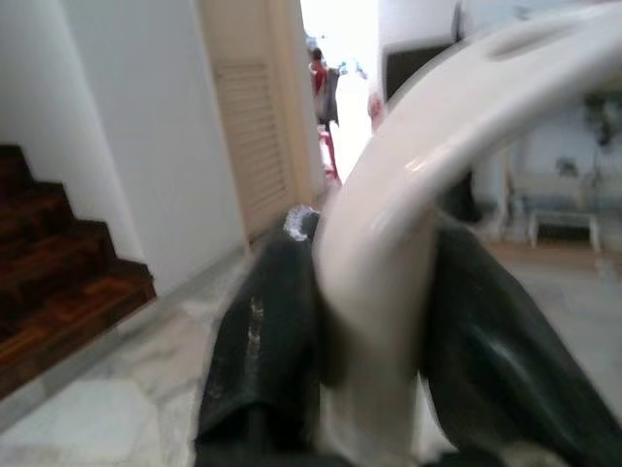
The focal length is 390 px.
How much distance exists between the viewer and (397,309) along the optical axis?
63mm

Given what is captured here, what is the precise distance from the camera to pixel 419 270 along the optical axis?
0.199ft

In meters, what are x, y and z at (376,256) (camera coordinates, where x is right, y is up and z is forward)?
(0.010, -0.004, 0.058)

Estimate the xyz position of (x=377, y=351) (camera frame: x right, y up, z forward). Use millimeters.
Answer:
(12, -21, 67)

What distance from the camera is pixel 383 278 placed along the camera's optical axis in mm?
59

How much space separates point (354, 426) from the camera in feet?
0.253

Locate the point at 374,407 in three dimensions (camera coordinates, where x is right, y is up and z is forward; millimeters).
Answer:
(13, -34, 75)

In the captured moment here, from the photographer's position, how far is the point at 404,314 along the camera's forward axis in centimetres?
6.4

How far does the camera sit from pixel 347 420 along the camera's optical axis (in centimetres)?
7.7

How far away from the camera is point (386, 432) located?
0.260 ft

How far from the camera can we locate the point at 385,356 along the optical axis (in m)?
0.068

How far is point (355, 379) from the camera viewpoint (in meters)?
0.070
